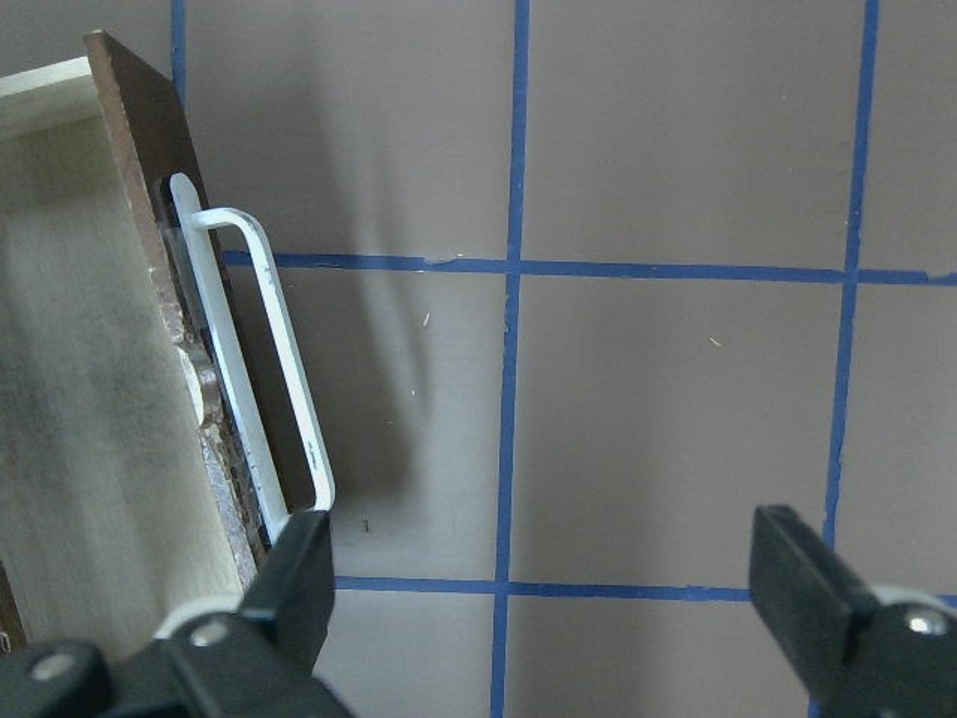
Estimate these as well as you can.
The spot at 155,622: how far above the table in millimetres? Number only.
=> 59
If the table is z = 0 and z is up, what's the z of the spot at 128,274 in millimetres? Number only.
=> 70
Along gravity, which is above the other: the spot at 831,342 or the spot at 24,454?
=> spot at 24,454
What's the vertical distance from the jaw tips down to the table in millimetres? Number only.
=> 342
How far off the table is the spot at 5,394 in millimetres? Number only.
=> 67
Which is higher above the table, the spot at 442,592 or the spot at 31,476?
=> spot at 31,476
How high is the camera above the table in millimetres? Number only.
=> 496
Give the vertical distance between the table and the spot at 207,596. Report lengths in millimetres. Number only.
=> 60
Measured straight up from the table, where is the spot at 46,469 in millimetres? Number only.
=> 65
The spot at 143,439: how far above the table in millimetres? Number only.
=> 65
